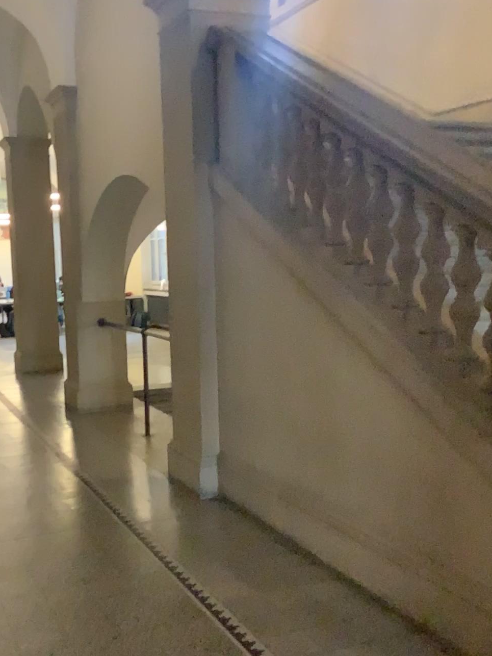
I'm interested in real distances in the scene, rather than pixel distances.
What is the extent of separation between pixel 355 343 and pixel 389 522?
81cm

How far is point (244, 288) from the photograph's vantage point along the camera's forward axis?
4842 millimetres

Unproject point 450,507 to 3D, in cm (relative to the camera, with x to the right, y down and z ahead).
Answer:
(80, 70, 318)

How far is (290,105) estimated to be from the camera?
443 centimetres

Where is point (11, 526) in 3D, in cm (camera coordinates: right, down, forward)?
(-138, 116, 468)

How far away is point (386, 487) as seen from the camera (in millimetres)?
3583

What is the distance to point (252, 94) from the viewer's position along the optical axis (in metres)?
4.74

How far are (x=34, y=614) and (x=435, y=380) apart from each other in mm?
2005

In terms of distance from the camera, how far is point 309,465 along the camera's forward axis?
420 centimetres

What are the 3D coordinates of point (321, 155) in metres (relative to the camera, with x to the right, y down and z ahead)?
(0.38, -0.88, 4.17)

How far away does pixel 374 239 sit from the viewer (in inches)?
150

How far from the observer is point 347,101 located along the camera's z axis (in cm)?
383

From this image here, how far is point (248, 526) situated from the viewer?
4.75m

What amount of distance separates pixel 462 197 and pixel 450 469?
1.05m

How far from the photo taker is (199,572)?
4.01 m
